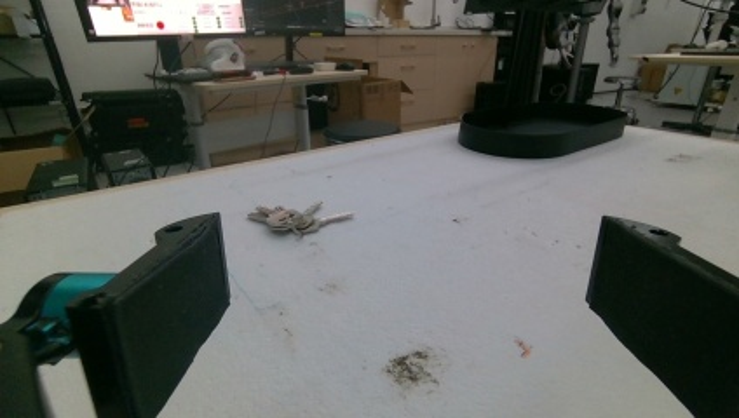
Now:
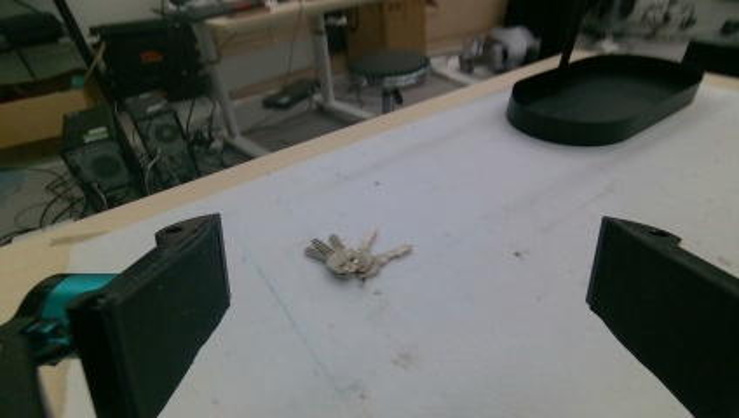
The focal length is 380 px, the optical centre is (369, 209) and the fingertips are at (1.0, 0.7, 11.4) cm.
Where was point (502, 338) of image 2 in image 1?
[433, 273]
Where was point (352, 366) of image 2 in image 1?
[276, 292]
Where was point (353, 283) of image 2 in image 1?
[291, 237]
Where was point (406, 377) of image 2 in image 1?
[331, 299]
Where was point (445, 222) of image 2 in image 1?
[389, 200]
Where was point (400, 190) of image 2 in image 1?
[350, 180]
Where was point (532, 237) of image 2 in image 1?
[471, 210]
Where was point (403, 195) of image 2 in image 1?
[352, 183]
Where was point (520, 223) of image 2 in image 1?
[461, 202]
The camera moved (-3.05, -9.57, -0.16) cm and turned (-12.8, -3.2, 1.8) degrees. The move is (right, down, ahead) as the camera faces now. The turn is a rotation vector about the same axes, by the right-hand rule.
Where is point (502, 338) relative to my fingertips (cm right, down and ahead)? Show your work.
In image 1: (433, 273)
Lens distortion: small
With the camera's turn undone = (433, 273) rotated by (12.8, 3.2, -1.8) degrees = (455, 185)
Disparity in y = 185 - 338 = -153 px
Pixels from centre = 185 - 209 = -24 px
Depth = (focal length × move down - pixels from centre × move ahead) / disparity = (380 × (-9.57) - (-24) × (-0.16)) / (-153) = (-3636.6 - 3.84) / (-153) = -3640.44 / (-153) = 23.8 cm
Right of the camera = (x - centre x) × depth / focal length = (502 - 369) × 23.8 / 380 = 8.3 cm
Down from the camera = (y - centre y) × depth / focal length = (338 - 209) × 23.8 / 380 = 8.1 cm
From the fingertips = (right, down, depth) - fingertips = (8.3, 8.1, 23.8) - (1.0, 0.7, 11.4) = (7.3, 7.4, 12.4) cm
Between the fingers? no
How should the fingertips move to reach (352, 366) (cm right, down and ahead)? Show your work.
In image 1: (276, 292)
Lens distortion: small
With the camera's turn undone = (276, 292) rotated by (12.8, 3.2, -1.8) degrees = (301, 208)
Disparity in y = 208 - 366 = -158 px
Pixels from centre = 208 - 209 = -1 px
Depth = (focal length × move down - pixels from centre × move ahead) / disparity = (380 × (-9.57) - (-1) × (-0.16)) / (-158) = (-3636.6 - 0.16) / (-158) = -3636.76 / (-158) = 23.0 cm
Right of the camera = (x - centre x) × depth / focal length = (352 - 369) × 23.0 / 380 = -1.0 cm
Down from the camera = (y - centre y) × depth / focal length = (366 - 209) × 23.0 / 380 = 9.5 cm
From the fingertips = (right, down, depth) - fingertips = (-1.0, 9.5, 23.0) - (1.0, 0.7, 11.4) = (-2.0, 8.8, 11.6) cm
Between the fingers? no
